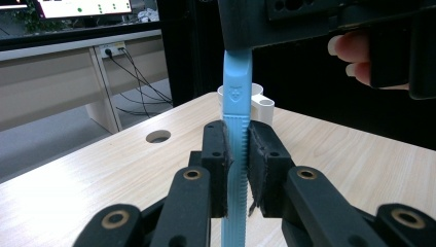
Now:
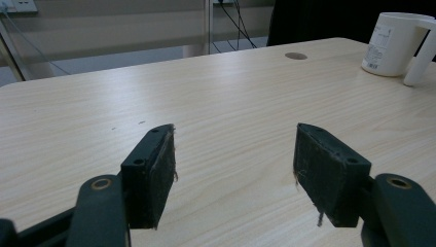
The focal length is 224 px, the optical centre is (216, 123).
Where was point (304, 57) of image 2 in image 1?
[169, 135]
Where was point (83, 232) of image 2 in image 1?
on the gripper
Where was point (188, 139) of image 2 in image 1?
out of view
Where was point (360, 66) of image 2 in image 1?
hidden
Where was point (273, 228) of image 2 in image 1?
out of view
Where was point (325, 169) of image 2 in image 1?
on the gripper
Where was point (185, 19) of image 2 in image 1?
[72, 79]
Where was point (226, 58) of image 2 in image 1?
[68, 165]
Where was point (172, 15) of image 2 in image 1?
[53, 79]
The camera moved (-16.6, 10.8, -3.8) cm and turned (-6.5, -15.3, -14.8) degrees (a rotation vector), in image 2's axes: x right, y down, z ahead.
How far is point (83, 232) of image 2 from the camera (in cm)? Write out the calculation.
Same point in image 1: it moves with the camera, so can't triangulate
Depth by eye ≈ 4.9 cm
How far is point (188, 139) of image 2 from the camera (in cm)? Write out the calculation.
Same point in image 1: out of view, so can't triangulate
Depth by eye ≈ 23.8 cm
